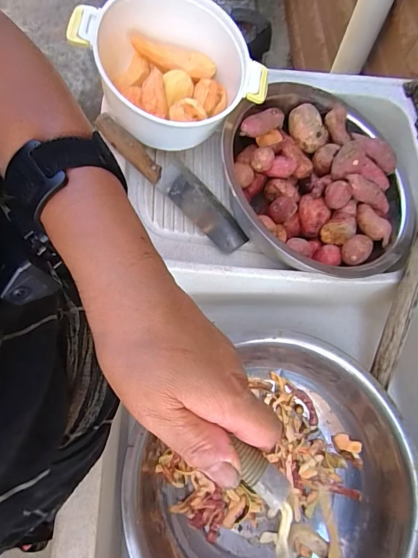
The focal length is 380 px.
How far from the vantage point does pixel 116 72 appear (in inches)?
22.54

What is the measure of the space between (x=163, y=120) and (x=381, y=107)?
1.395 ft

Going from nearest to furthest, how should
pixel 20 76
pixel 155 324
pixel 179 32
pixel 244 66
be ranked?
pixel 155 324, pixel 20 76, pixel 244 66, pixel 179 32

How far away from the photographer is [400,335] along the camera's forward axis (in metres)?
0.587

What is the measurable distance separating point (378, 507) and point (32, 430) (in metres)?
0.566

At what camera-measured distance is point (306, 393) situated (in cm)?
65.0

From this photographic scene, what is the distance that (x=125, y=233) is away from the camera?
19.4 cm

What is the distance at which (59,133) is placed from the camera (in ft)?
0.680

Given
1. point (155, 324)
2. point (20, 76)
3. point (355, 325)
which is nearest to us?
point (155, 324)

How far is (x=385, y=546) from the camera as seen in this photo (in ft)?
1.773

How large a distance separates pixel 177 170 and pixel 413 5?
2.169ft

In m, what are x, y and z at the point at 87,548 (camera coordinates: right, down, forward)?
(-0.126, 0.279, 0.390)

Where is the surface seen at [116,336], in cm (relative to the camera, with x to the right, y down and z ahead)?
(-4.5, 2.8, 18.1)

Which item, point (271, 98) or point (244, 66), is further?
point (271, 98)

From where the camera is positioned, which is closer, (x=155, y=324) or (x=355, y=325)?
(x=155, y=324)

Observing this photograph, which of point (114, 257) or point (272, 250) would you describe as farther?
point (272, 250)

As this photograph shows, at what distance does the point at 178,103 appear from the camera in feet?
1.803

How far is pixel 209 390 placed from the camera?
180 mm

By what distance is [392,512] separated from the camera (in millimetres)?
557

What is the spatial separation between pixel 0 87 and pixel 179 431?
206mm

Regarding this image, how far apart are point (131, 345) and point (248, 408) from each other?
6.7cm

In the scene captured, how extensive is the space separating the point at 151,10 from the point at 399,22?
1.987ft

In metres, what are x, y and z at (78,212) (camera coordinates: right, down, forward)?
(-0.066, -0.034, 0.191)
